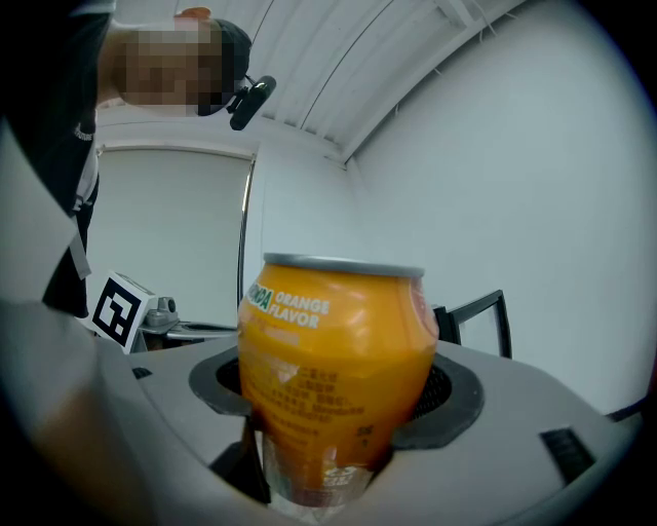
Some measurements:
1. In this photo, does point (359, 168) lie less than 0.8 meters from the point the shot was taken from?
no
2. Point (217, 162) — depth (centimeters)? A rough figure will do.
111
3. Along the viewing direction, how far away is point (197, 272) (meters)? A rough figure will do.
0.85
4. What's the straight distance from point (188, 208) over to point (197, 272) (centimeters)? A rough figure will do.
53
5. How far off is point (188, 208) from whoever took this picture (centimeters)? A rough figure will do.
91
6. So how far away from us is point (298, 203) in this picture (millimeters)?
1179
